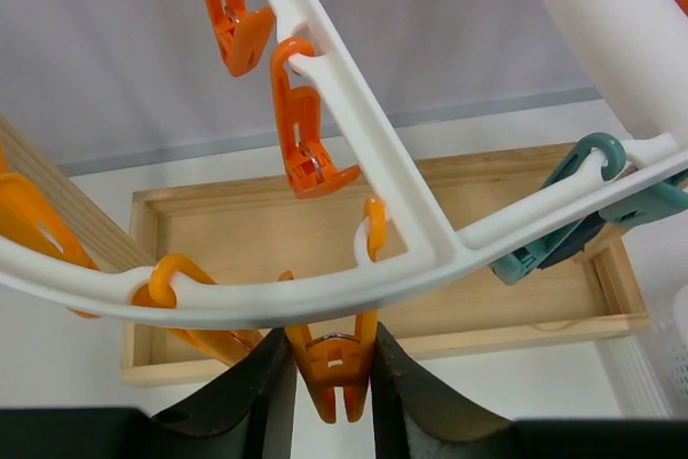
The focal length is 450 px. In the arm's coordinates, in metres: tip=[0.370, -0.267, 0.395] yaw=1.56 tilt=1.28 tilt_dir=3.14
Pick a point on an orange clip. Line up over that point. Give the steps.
Orange clip: at (317, 354)
Spot straight below the gripper: (330, 332)
Gap right in the image ≈ -0.003 m
Gap up in the image ≈ -0.012 m
Image right, in the arm's axes = (cos(yaw), sin(yaw)) = (cos(1.56), sin(1.56)) = (0.011, 1.000)
Image up, in the arm's axes = (-sin(yaw), cos(yaw)) = (-1.000, 0.011)
Move = gap right × image right + gap up × image up = -0.003 × (0.011, 1.000) + (-0.012) × (-1.000, 0.011) = (0.012, -0.003) m
Goal = tip + move = (0.370, -0.267) + (0.012, -0.003) = (0.382, -0.270) m
Distance to move = √(0.012² + (-0.003)²) = 0.012 m
Lined up already (within 0.02 m)? 0.012 < 0.02, so yes
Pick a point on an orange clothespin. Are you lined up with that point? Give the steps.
Orange clothespin: at (313, 174)
Spot straight below the gripper: (330, 332)
Gap right in the image ≈ -0.007 m
Gap up in the image ≈ 0.065 m
Image right, in the arm's axes = (cos(yaw), sin(yaw)) = (cos(1.56), sin(1.56)) = (0.011, 1.000)
Image up, in the arm's axes = (-sin(yaw), cos(yaw)) = (-1.000, 0.011)
Move = gap right × image right + gap up × image up = -0.007 × (0.011, 1.000) + 0.065 × (-1.000, 0.011) = (-0.065, -0.006) m
Goal = tip + move = (0.370, -0.267) + (-0.065, -0.006) = (0.305, -0.273) m
Distance to move = √((-0.065)² + (-0.006)²) = 0.065 m
Lined up (within 0.02 m)? 0.065 ≥ 0.02, so no
